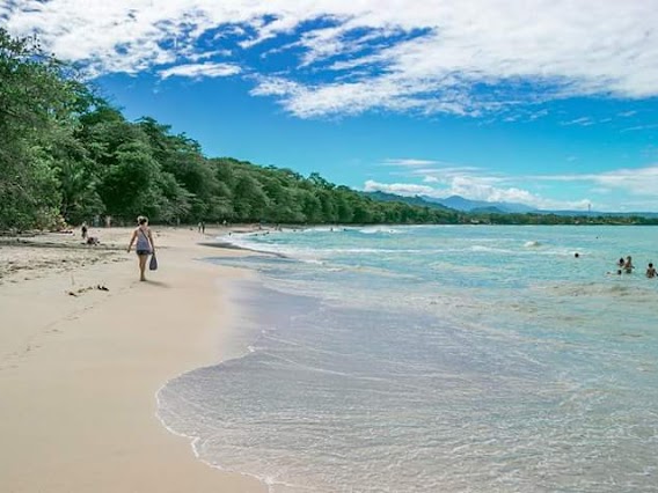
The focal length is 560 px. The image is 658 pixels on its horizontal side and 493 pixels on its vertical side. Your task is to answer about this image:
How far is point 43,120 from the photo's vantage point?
2085 centimetres

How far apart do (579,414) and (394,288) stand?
37.5 ft

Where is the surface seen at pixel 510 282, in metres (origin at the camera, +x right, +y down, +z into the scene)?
(6.74, 1.36, 21.17)

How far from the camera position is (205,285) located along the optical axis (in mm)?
15343

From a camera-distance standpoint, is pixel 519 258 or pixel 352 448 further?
pixel 519 258

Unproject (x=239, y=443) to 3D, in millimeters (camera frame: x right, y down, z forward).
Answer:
(-737, 1620, 4616)

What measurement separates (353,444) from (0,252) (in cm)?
1759

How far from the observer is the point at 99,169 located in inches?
2018

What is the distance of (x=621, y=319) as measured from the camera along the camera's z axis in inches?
505

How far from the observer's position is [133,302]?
440 inches

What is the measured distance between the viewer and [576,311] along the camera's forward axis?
45.8ft

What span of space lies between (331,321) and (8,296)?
5903 mm

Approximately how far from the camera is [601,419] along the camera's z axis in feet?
18.7

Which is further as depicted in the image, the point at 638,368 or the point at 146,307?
the point at 146,307

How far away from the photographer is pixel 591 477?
4.31 m

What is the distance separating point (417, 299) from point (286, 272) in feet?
23.7

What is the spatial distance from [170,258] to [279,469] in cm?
2069

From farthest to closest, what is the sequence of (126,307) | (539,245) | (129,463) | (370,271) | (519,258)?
(539,245)
(519,258)
(370,271)
(126,307)
(129,463)

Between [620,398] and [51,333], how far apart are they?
7.28 metres

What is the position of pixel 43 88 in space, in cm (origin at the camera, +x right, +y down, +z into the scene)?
(-1032, -572, 2017)

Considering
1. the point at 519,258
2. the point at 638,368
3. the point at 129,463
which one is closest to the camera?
the point at 129,463

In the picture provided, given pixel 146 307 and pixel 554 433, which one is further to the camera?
pixel 146 307

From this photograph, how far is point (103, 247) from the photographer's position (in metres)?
26.0
